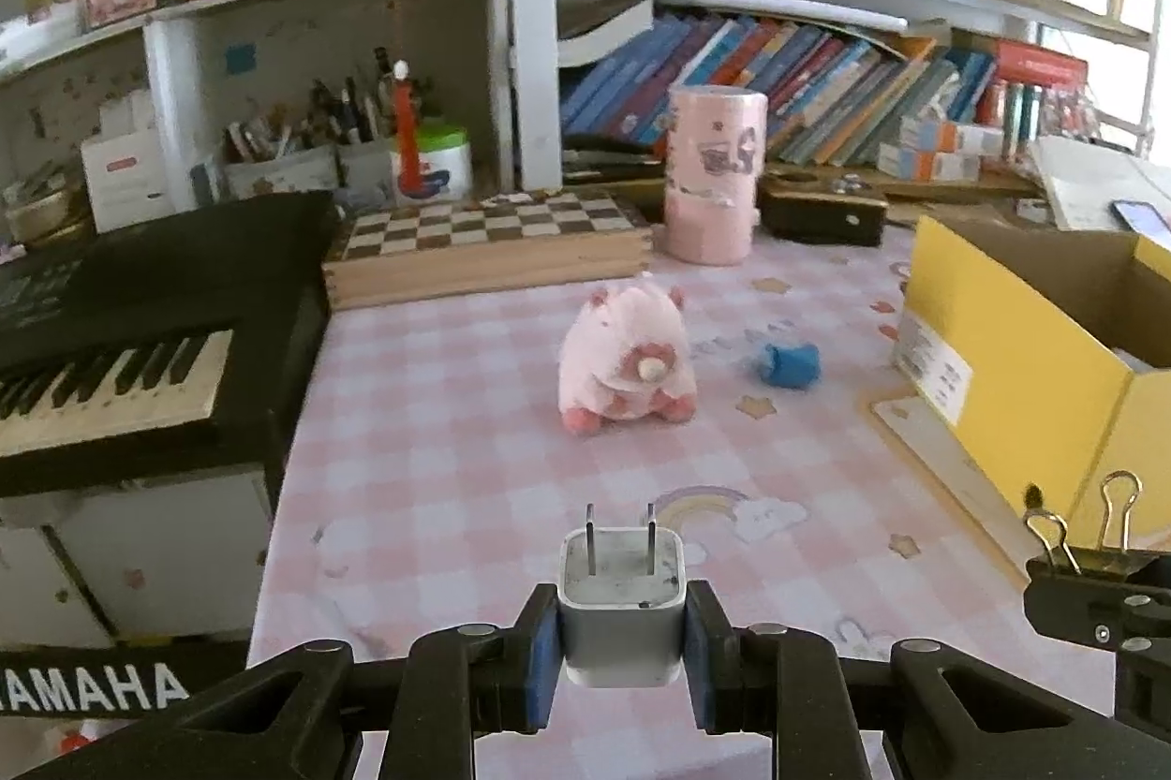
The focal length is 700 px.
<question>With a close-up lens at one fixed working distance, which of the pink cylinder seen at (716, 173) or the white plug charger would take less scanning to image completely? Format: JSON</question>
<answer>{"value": "the white plug charger"}</answer>
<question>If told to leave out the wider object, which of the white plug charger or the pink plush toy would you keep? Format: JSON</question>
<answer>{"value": "the white plug charger"}</answer>
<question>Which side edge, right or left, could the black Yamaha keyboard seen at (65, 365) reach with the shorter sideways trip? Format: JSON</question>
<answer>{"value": "left"}</answer>
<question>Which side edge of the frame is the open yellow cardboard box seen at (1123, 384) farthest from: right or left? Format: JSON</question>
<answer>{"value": "left"}</answer>
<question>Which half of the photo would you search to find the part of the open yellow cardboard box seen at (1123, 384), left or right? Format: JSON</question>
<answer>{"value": "right"}</answer>
